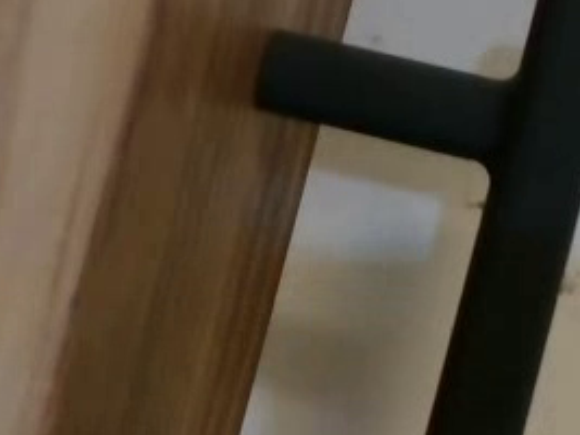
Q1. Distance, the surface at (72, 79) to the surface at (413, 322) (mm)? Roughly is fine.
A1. 128

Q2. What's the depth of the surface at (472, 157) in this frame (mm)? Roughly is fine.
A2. 214

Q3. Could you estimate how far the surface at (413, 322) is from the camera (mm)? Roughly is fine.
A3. 277

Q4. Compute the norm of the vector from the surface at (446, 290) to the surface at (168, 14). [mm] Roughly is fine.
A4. 122

